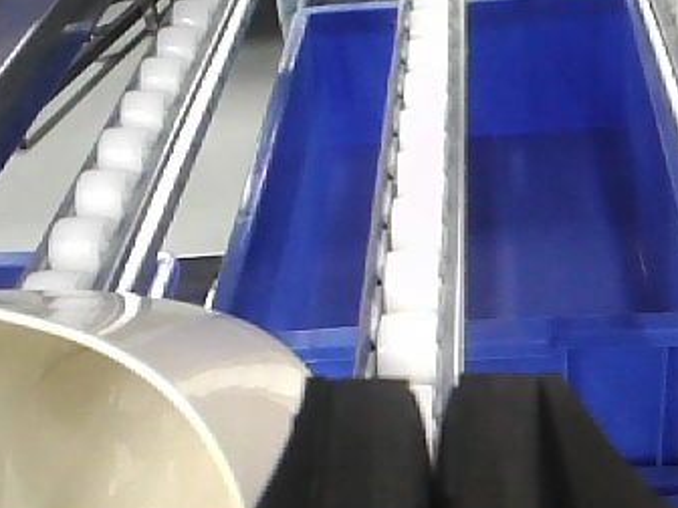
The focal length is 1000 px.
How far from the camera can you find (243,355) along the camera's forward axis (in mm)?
219

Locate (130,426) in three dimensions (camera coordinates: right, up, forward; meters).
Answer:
(-0.055, -0.045, 0.277)

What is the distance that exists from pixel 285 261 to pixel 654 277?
32.4cm

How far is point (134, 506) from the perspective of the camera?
275 mm

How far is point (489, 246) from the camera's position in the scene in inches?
39.04

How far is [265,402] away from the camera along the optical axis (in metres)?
0.211

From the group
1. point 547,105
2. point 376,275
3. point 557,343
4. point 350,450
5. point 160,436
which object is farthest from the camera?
point 547,105

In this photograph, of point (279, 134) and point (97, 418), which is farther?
point (279, 134)

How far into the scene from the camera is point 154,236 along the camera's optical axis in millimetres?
471

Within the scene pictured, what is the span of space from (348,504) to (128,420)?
196 millimetres

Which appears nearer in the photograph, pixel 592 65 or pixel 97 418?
pixel 97 418

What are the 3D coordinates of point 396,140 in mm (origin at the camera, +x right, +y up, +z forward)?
(27, 53, 460)

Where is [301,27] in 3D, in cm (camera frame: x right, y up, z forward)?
(-3.9, 23.9, 104.5)

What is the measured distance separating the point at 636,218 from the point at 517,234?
117 mm

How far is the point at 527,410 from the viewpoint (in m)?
0.106

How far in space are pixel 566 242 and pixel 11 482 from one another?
0.704m

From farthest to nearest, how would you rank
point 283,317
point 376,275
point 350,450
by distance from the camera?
1. point 283,317
2. point 376,275
3. point 350,450

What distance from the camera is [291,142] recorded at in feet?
3.181

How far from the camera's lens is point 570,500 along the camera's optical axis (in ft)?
0.295

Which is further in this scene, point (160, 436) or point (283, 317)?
point (283, 317)

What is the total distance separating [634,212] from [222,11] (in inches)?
18.45

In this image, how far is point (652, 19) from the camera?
52.6 cm

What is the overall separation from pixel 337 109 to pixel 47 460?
2.755 feet
